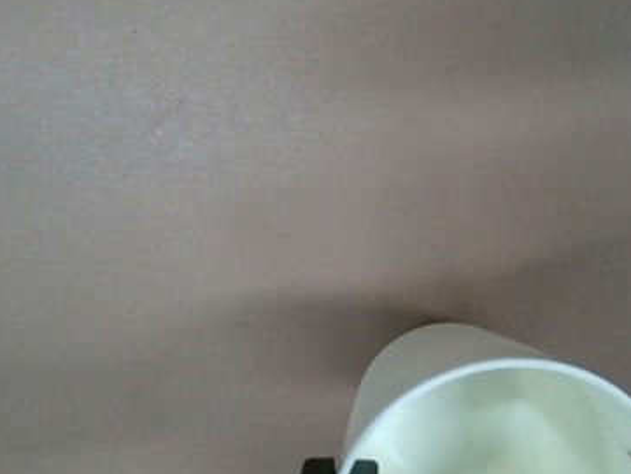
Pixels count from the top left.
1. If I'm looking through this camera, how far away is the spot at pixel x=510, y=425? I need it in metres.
It's roughly 0.217 metres from the lens.
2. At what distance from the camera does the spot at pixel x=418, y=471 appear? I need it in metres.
About 0.219 metres.
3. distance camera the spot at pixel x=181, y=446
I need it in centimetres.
Somewhere near 24.6 centimetres.
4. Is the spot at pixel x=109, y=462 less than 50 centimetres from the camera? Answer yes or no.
Yes.
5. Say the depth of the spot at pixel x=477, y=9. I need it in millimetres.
It's about 201 millimetres away.
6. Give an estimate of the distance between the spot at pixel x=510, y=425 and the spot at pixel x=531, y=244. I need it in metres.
My estimate is 0.060 metres.
